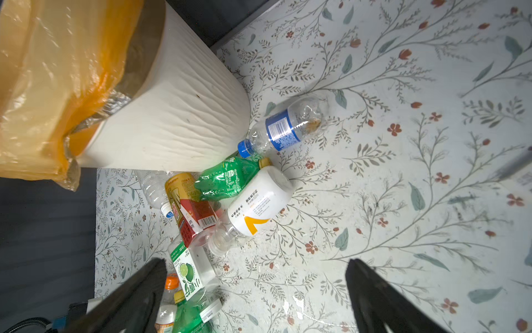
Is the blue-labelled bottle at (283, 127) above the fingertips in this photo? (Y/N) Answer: Y.
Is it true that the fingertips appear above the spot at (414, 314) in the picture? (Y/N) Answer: Y.
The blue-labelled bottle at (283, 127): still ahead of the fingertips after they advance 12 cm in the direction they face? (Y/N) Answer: Y.
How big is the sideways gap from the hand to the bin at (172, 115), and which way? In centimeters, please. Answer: 10.2 cm to the left.
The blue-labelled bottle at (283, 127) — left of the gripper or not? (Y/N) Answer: N.
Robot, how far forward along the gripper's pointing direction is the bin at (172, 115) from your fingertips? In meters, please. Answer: 0.172 m.
